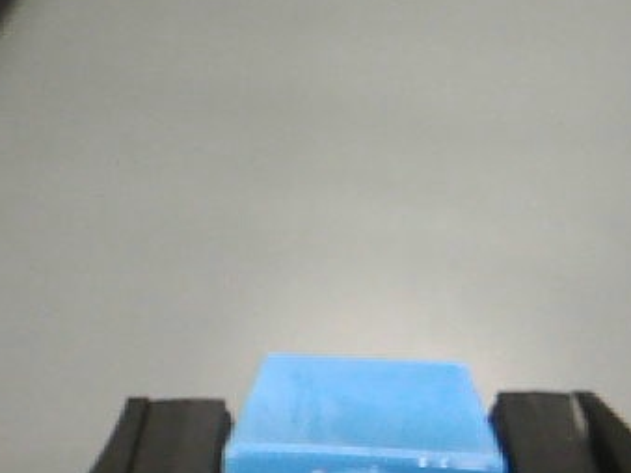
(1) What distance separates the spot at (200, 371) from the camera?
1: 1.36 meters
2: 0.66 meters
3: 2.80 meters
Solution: 1
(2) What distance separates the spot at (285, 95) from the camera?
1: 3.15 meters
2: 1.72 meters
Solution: 2
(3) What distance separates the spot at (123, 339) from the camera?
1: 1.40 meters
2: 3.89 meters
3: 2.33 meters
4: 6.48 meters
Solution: 1
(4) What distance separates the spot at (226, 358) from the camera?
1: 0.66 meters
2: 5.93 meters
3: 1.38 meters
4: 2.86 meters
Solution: 3
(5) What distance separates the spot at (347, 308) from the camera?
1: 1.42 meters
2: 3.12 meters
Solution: 1
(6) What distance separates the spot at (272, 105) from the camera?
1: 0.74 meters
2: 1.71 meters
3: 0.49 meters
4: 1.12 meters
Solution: 2
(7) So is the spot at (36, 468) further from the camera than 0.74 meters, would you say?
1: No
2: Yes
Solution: 2
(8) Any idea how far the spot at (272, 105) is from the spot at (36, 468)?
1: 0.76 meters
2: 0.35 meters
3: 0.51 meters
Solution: 1
